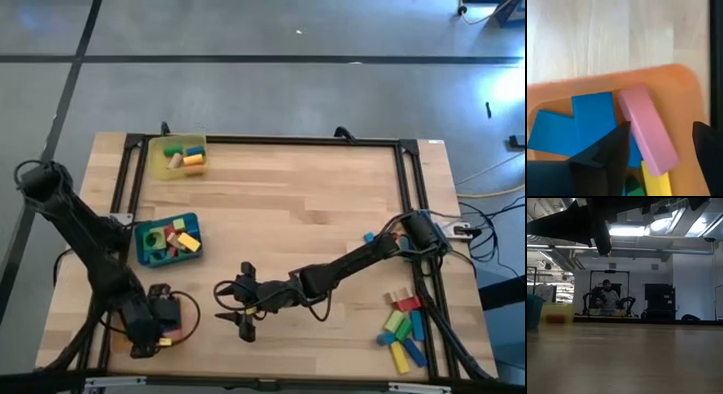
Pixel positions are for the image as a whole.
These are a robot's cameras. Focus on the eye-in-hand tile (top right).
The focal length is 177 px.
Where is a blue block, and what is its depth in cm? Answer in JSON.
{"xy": [582, 128], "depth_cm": 11.9}
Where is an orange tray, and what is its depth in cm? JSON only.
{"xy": [683, 86], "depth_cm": 17.5}
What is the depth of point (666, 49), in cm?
16.8
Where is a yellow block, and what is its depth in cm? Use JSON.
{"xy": [656, 182], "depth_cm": 14.3}
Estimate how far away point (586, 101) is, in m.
0.120
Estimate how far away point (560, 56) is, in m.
0.136
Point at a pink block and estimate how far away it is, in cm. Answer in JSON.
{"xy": [648, 130], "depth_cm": 13.2}
